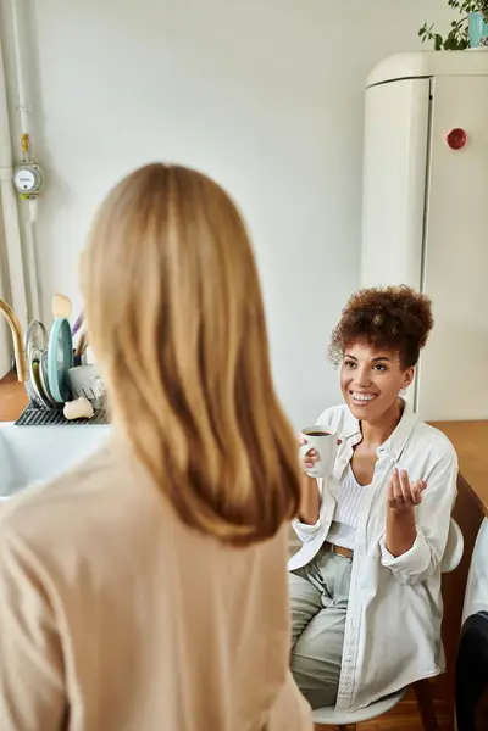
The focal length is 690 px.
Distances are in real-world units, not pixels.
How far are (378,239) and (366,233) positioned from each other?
0.16m

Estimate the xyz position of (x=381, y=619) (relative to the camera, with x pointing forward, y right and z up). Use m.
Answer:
(1.44, 0.29, -0.53)

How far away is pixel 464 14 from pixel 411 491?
5.05 feet

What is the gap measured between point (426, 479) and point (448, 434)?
1.13ft

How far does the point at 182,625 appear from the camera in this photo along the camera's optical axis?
0.66 metres

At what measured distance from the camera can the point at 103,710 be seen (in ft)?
2.08

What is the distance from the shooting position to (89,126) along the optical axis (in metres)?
2.11

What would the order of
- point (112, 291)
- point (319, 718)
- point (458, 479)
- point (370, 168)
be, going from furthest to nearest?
point (370, 168) → point (458, 479) → point (319, 718) → point (112, 291)

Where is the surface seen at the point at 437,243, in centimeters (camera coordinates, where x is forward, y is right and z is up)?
(173, 49, 31)

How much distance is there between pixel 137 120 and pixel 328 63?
2.00 ft

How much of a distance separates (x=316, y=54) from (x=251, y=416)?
176 cm

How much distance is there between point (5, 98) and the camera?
6.76 feet

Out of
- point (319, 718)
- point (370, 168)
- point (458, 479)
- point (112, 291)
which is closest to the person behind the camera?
point (112, 291)

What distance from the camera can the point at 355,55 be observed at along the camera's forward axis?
6.88ft

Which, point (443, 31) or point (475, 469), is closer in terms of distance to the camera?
point (475, 469)

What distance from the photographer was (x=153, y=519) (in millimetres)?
610

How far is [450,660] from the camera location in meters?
1.80

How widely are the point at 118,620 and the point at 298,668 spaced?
94 cm

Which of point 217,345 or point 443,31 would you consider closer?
point 217,345

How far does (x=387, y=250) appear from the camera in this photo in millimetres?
1840

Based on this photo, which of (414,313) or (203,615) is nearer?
(203,615)

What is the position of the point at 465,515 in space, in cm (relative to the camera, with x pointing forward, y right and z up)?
(170, 55, -37)

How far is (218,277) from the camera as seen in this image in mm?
614
